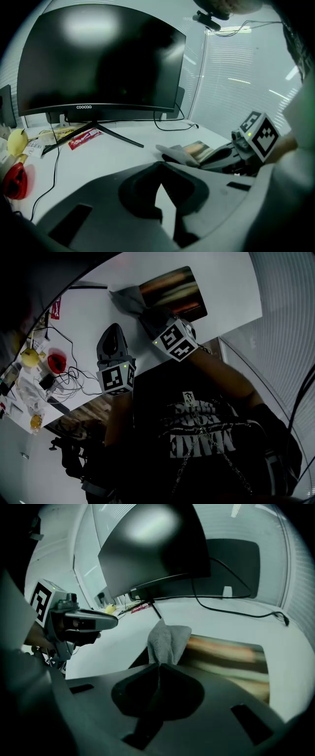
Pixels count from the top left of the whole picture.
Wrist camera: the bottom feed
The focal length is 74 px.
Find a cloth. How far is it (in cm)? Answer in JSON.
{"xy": [167, 641], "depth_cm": 14.4}
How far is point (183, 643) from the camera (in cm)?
14.3
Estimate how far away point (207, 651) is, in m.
0.12
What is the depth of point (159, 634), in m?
0.15
